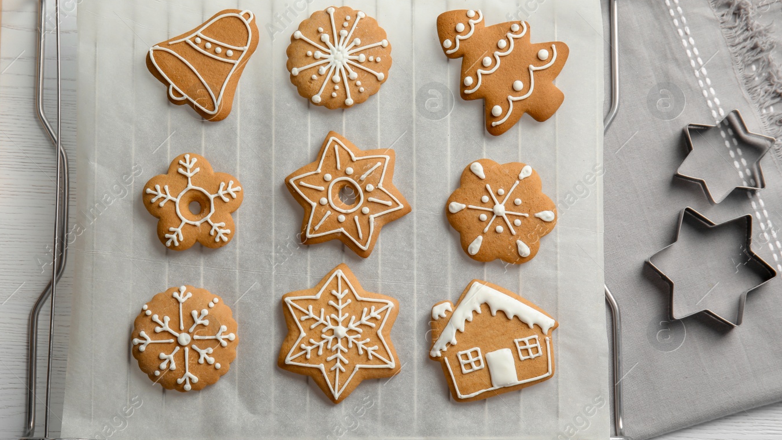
Is the separation between the bell-shaped cookie at (206, 62) and the camera under 100 cm?
yes
What is the depth value of the gingerbread house cookie at (491, 342) (centimeters)?
~50.4 cm
What's the depth of the metal star cookie cutter at (692, 267) in this frame (centimeters)?
~54.3 cm
Can you estimate how far the gingerbread house cookie at (491, 342) is from the christmas tree cookie at (504, 67) (centimeters)?
~17.2 cm
